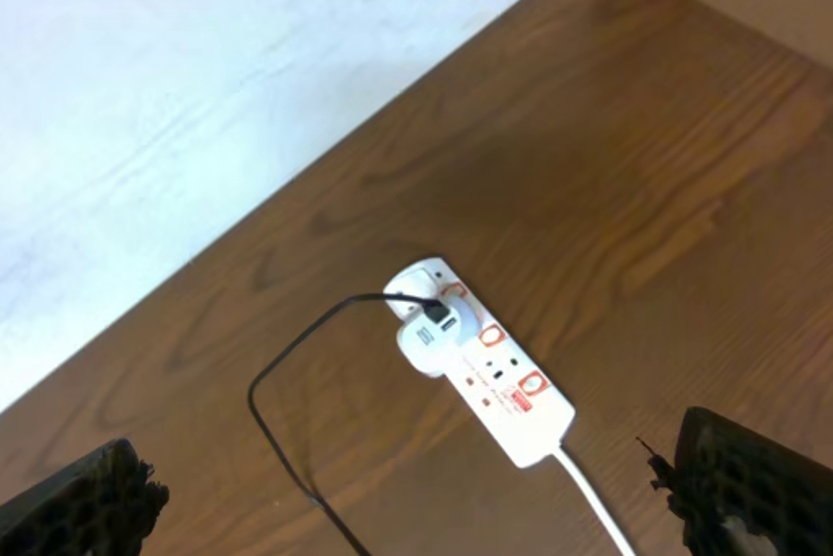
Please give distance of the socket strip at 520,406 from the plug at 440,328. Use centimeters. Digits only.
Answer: 9.1
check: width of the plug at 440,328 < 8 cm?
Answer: Yep
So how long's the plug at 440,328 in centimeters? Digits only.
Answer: 6.8
